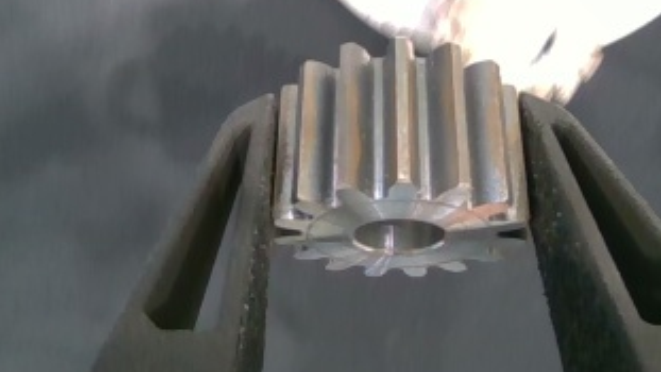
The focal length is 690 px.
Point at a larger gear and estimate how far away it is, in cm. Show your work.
Position in the image: (398, 177)
Edges: (277, 157), (521, 157)
Span in pixels = 521 - 277 = 244 px
Real span ≈ 3.8 cm
Depth = focal length × real span / span in pixels = 690 × 3.8 / 244 = 10.7 cm
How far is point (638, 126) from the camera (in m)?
0.219
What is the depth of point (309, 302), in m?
0.251
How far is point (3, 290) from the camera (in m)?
0.251
